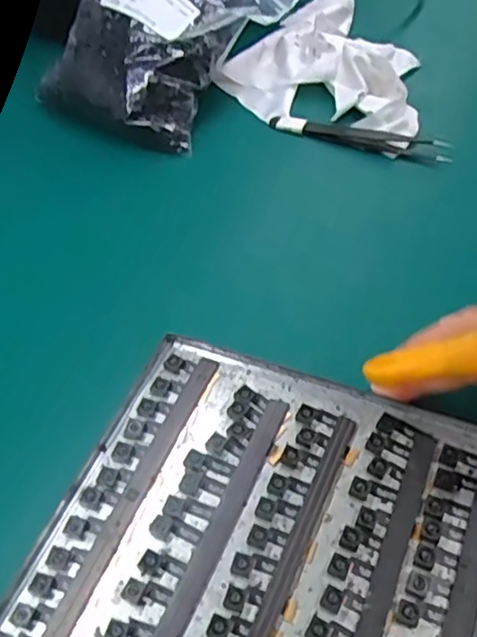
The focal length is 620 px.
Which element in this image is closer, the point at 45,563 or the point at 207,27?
the point at 45,563

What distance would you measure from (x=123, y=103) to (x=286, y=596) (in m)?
0.325

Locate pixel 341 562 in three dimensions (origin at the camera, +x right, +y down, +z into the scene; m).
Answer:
(0.042, 0.100, 0.249)

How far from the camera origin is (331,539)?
0.850 ft

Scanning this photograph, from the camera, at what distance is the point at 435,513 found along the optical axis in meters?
0.257

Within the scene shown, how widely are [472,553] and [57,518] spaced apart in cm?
17.9

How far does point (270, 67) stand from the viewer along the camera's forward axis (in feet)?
1.602

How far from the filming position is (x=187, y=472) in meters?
0.282

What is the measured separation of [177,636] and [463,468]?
142mm

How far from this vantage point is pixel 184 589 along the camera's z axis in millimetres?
251

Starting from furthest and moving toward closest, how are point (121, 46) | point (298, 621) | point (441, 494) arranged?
point (121, 46) > point (441, 494) > point (298, 621)

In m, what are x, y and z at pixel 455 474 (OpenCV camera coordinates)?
(0.098, 0.070, 0.272)

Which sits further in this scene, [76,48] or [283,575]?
[76,48]

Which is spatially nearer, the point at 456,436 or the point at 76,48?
the point at 456,436

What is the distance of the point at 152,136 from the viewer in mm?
429

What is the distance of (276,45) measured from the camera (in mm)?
492

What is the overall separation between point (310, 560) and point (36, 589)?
11.4 cm

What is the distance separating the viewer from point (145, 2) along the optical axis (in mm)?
429

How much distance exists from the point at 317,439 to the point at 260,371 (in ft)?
0.153

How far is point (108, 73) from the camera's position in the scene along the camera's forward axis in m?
0.424

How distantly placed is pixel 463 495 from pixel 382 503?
36mm

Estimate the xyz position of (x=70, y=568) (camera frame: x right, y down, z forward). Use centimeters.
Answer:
(-7.1, 10.6, 26.1)

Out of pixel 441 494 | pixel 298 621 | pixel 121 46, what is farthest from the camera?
pixel 121 46
